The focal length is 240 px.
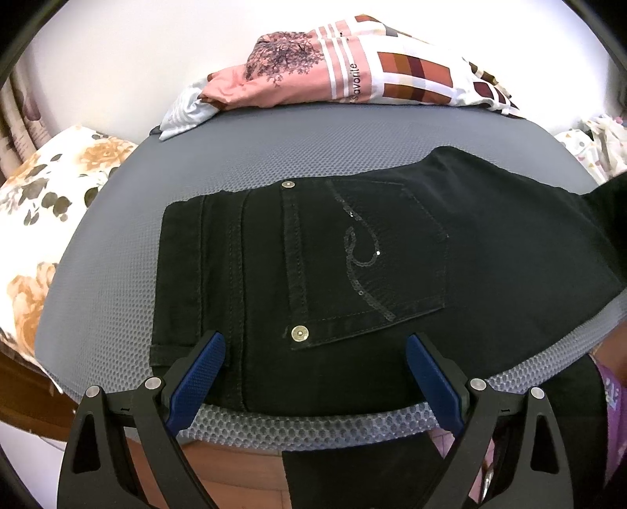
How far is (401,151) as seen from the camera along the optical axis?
276 mm

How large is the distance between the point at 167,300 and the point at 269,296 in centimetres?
6.7

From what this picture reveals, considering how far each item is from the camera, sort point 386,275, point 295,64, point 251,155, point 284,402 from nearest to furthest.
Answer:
point 284,402 < point 386,275 < point 251,155 < point 295,64

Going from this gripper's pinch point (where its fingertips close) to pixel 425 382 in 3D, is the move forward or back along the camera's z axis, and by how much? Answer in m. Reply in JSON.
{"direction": "back", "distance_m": 0.045}

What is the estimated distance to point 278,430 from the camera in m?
0.12

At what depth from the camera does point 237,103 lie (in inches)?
15.22

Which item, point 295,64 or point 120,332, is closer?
point 120,332

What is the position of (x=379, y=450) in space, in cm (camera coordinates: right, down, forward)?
(4.1, 11.6, 11.4)

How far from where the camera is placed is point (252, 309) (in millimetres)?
137

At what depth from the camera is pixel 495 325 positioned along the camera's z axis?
0.13m

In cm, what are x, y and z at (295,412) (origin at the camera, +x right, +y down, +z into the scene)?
(-1.0, 8.0, 11.3)

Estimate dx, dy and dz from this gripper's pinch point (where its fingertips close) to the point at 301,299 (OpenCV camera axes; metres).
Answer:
(-0.007, -0.014, 0.011)

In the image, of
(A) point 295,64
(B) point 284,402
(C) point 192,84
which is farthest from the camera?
(C) point 192,84

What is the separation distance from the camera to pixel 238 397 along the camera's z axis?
11.1cm

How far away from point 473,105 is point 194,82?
0.68m

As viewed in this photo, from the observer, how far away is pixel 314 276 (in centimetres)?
14.8

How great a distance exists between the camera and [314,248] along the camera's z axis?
156mm

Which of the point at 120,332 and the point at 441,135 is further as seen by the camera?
the point at 441,135

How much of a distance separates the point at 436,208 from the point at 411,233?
1.57 inches

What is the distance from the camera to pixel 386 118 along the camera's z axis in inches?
13.52

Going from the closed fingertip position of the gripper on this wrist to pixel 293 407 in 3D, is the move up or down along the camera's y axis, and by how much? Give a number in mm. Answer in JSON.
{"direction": "down", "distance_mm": 42}

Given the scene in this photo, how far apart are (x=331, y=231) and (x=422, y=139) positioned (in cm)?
25.8

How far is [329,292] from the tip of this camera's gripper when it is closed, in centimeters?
2.5

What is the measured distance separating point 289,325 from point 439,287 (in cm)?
10.2

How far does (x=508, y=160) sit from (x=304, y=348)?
0.41 m

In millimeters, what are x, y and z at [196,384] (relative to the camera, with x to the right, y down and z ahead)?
(-46, 47, 78)

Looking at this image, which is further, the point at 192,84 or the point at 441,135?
the point at 192,84
